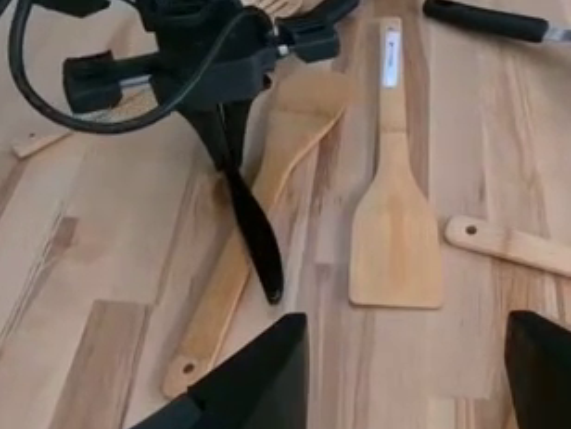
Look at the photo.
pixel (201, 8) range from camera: 38cm
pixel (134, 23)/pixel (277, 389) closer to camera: Pixel (277, 389)
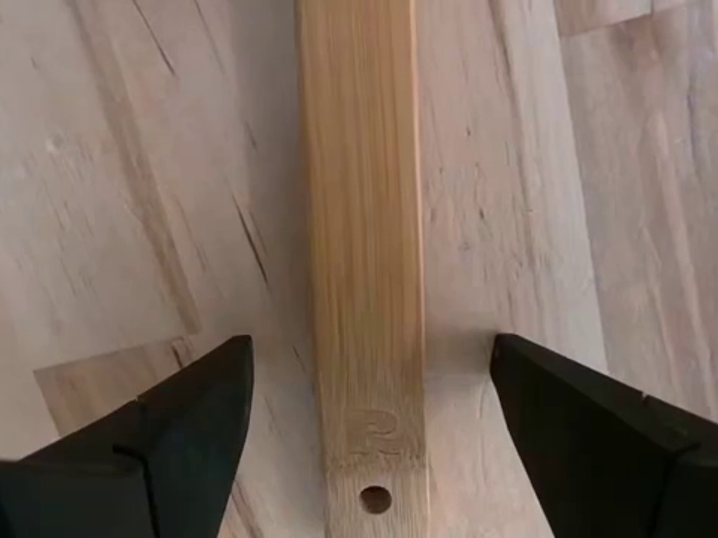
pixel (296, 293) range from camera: 11cm
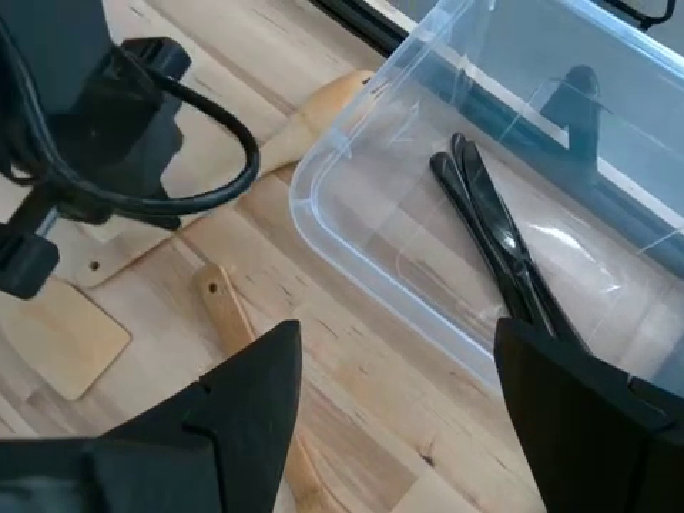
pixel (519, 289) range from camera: 34cm
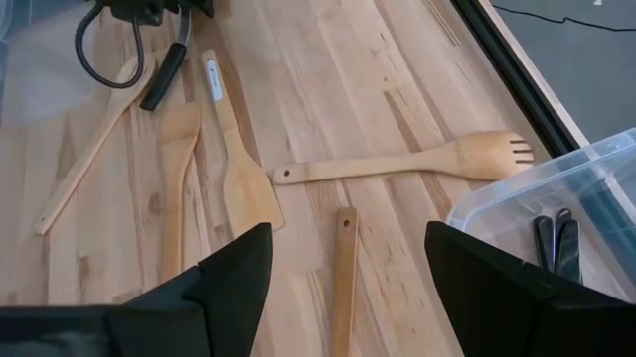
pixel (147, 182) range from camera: 44cm
